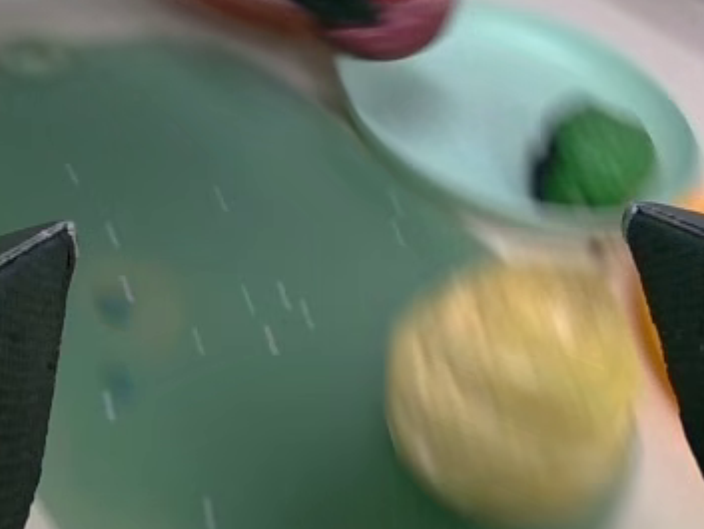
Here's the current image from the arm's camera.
Depth to the point at (699, 318), please. Answer: The distance from the camera to the point at (699, 318) is 9.0 cm.
For the point at (441, 522) and the point at (627, 330), whose distance to the camera is larger? Answer: Between the point at (627, 330) and the point at (441, 522), the one that lies farther from the camera is the point at (441, 522).
What depth does the camera see the point at (294, 330) at? Answer: The depth of the point at (294, 330) is 28.8 cm.
